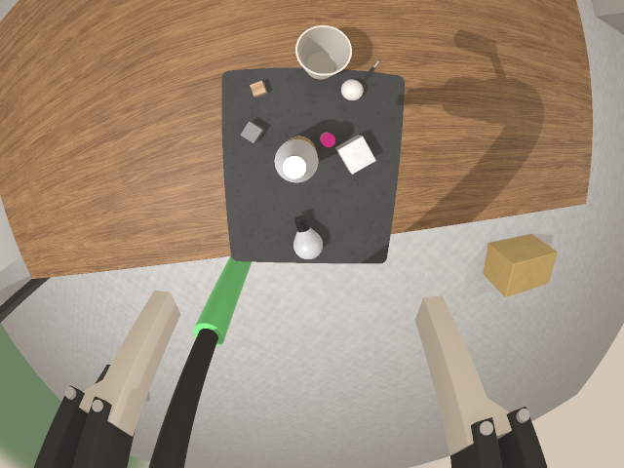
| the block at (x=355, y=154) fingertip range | 0.392 m |
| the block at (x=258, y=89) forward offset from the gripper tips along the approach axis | 0.424 m |
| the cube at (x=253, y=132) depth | 0.451 m |
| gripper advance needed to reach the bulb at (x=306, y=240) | 0.351 m |
